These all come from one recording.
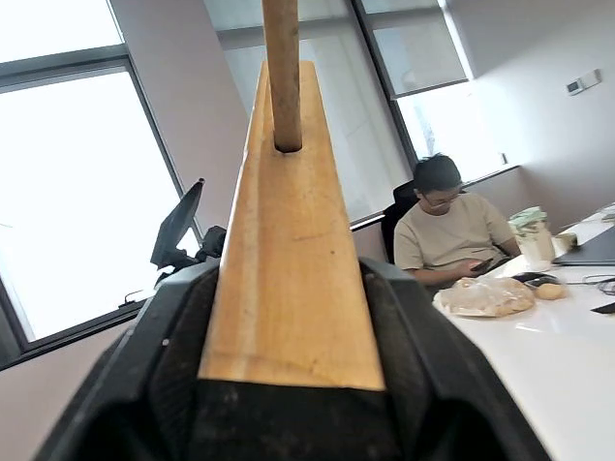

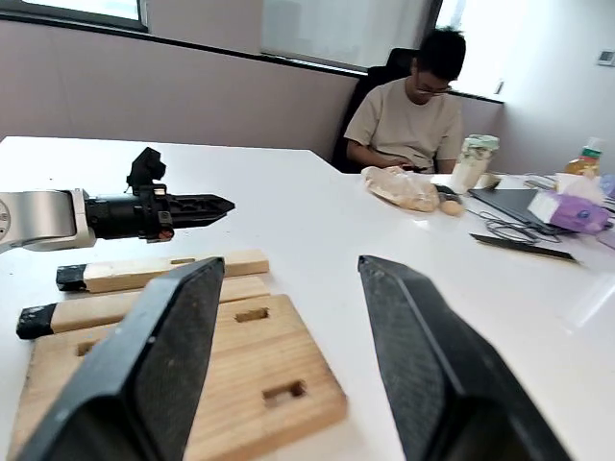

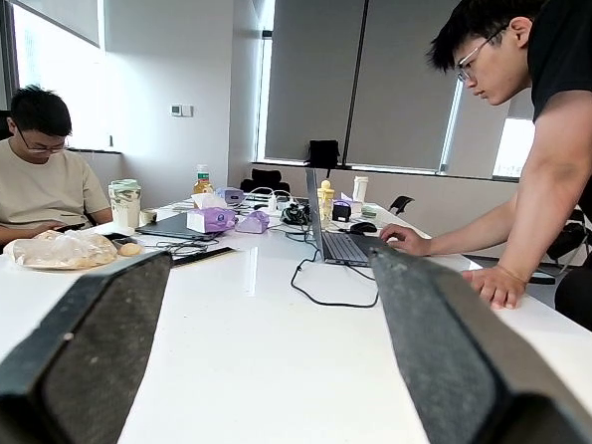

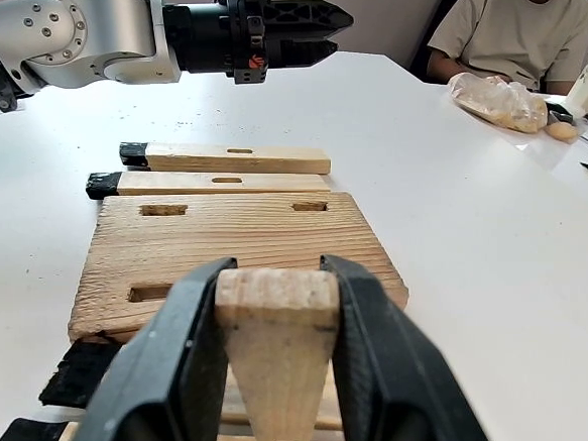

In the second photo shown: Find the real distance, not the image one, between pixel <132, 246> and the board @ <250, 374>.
27.0 centimetres

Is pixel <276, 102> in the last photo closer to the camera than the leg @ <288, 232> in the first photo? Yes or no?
no

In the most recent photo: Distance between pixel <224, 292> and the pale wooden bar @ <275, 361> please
2.7 centimetres

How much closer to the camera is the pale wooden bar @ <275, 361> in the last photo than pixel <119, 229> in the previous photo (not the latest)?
75.9 centimetres

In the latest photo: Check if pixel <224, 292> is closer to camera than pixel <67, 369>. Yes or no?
yes

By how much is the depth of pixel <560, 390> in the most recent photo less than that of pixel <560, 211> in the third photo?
39.2 centimetres

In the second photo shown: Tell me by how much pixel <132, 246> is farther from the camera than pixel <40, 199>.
15.3 centimetres

